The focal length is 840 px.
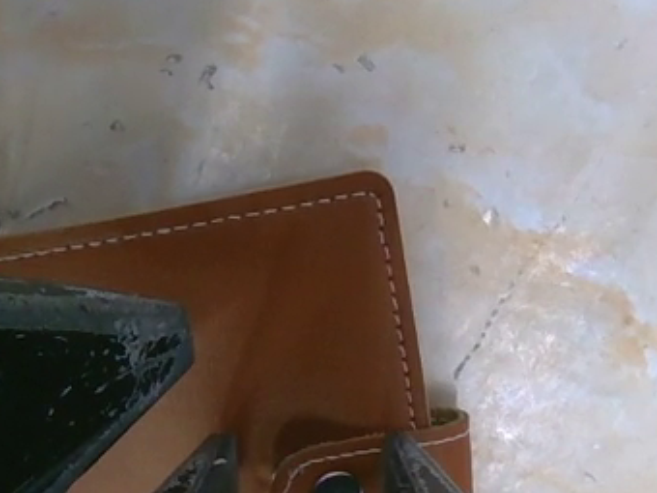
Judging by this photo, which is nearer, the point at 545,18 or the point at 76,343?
the point at 76,343

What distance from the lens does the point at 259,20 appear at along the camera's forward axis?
0.15 metres

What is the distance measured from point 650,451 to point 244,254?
91 millimetres

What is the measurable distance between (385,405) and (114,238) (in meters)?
0.06

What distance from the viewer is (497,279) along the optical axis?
0.522ft

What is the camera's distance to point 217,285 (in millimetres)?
143

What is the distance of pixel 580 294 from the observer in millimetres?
159

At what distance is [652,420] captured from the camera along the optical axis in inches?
6.40

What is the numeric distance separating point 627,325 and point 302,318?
0.211 feet

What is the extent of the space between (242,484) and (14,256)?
0.06 meters

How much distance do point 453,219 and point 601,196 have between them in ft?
0.09

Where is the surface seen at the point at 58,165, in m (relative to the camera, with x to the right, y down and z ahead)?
(-0.050, -0.015, 0.157)

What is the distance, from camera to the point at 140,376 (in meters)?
0.12

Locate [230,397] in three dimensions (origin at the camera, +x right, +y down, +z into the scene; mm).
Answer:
(-17, 27, 146)

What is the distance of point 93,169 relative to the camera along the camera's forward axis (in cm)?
15.7

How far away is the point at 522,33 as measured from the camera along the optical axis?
0.15 metres

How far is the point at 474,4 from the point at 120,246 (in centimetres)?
7.5

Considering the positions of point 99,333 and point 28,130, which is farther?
point 28,130

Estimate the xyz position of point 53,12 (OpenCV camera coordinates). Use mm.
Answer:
(-49, -41, 153)

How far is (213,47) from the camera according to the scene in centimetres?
15.3
